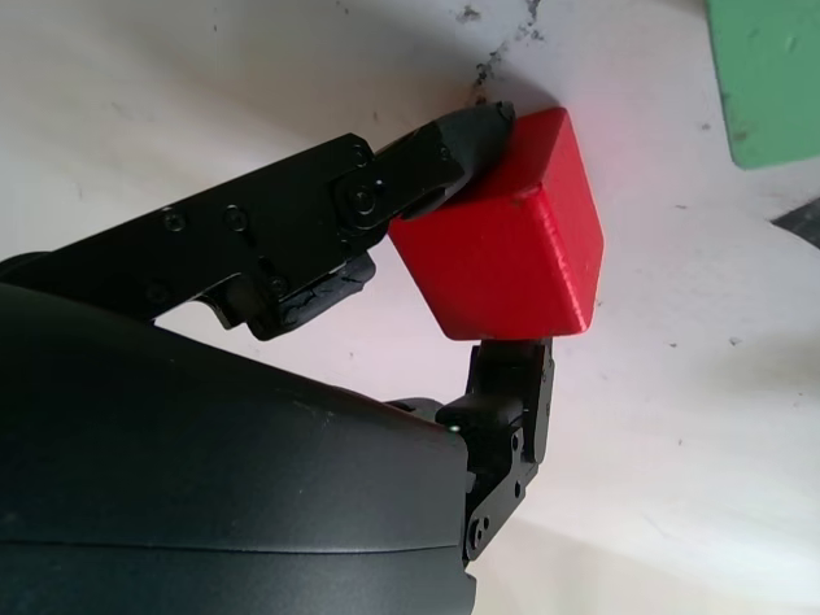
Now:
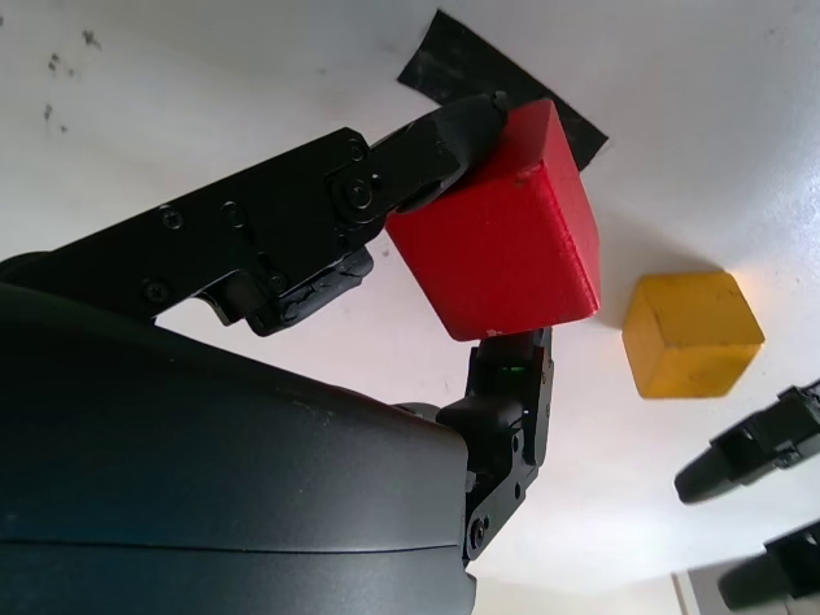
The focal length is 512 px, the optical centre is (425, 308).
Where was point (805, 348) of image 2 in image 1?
out of view
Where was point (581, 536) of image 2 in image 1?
[773, 569]
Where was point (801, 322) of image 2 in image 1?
out of view
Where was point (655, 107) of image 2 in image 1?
out of view
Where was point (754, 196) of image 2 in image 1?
out of view
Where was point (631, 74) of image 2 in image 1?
out of view
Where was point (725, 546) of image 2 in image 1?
out of view
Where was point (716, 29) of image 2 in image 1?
out of view
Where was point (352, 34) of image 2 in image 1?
[732, 186]
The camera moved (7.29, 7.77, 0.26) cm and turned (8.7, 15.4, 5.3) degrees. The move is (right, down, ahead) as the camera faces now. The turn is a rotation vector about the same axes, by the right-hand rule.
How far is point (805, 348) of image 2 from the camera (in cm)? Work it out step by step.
In image 1: out of view, so can't triangulate
Depth: about 31.0 cm
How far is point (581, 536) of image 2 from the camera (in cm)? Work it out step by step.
In image 1: (773, 569)
Lens distortion: small
Corrected for the turn = (773, 569) rotated by (-8.7, -15.4, -5.3) degrees = (642, 603)
Disparity in y = 603 - 536 = 67 px
Pixels from centre = 603 - 308 = 295 px
Depth = (focal length * move down - pixels from centre * move ahead) / disparity = (512 * 7.77 - 295 * 0.26) / 67 = (3978.24 - 76.7) / 67 = 3901.54 / 67 = 58.2 cm
